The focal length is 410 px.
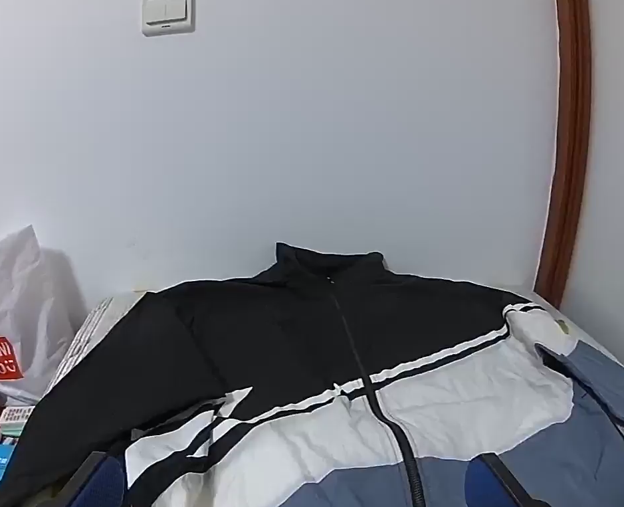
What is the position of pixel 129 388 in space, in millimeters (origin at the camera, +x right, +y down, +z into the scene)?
(-201, 141, 397)

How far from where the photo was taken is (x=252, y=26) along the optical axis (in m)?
0.621

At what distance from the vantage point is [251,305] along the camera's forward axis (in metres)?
0.633

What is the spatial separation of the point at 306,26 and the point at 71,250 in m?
0.579

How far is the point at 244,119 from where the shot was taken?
667 millimetres

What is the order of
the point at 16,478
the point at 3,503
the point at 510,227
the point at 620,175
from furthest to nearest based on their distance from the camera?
the point at 510,227, the point at 620,175, the point at 16,478, the point at 3,503

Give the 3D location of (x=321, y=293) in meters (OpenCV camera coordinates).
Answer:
(0.016, 0.069, 0.702)

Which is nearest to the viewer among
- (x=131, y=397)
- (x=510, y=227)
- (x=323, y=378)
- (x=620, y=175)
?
(x=131, y=397)

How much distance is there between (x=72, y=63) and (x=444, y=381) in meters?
0.777

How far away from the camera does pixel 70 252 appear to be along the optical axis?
668 mm

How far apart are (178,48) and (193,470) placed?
0.633 meters

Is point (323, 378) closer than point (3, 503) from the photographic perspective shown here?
No

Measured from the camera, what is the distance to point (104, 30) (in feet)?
1.866

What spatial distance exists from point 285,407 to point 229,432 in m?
0.076

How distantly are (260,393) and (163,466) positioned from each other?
171 millimetres

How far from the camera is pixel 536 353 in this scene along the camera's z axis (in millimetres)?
527

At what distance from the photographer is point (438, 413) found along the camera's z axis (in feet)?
1.337

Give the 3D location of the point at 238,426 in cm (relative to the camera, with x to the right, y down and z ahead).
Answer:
(-7.1, 16.6, 36.4)

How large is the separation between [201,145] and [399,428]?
54.0cm

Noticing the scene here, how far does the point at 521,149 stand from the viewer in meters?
0.770

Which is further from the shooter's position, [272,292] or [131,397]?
[272,292]

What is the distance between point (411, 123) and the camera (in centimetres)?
71.9
